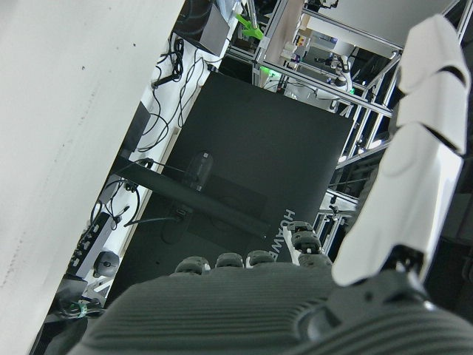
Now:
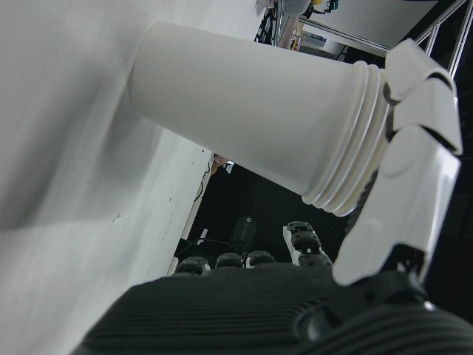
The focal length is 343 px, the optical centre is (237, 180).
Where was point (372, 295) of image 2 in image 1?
on the gripper
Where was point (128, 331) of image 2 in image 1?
on the gripper
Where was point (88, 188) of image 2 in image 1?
out of view
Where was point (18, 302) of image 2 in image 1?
out of view
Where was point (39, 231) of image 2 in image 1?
out of view
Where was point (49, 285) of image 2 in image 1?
out of view
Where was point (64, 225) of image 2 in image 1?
out of view
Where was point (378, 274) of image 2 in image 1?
on the gripper
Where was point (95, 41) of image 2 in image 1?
out of view
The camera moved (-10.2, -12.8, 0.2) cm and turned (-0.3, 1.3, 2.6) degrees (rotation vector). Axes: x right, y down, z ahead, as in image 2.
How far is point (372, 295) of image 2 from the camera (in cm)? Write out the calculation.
In image 1: it moves with the camera, so can't triangulate
Depth by eye ≈ 7.2 cm
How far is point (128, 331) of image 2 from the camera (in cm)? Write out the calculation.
In image 1: it moves with the camera, so can't triangulate
Depth by eye ≈ 7.5 cm
